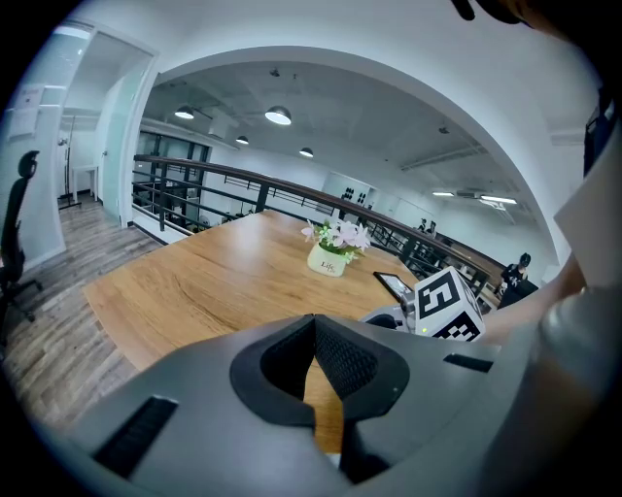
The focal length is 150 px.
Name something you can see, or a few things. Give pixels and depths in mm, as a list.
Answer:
- black railing (243, 189): 6018 mm

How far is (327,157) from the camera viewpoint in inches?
194.60

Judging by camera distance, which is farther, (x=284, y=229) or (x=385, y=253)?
(x=385, y=253)

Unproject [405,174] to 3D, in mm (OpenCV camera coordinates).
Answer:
(3599, -2806, 4727)

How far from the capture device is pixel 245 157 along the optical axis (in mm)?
5344

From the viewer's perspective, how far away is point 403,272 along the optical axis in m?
0.756

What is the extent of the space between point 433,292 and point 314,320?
0.515ft

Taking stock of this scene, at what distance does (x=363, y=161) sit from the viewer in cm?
478.7

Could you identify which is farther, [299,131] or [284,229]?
[299,131]

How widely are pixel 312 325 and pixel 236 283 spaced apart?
0.871 ft

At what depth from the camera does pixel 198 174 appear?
4.818m

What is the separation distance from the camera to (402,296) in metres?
0.187

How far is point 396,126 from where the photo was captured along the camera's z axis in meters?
2.784

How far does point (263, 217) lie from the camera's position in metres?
0.784

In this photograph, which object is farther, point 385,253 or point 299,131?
point 299,131

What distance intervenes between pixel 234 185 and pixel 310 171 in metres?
3.520

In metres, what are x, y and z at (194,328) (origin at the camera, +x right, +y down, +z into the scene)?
(-0.185, 0.129, 0.177)

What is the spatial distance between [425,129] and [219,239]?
14.822 feet
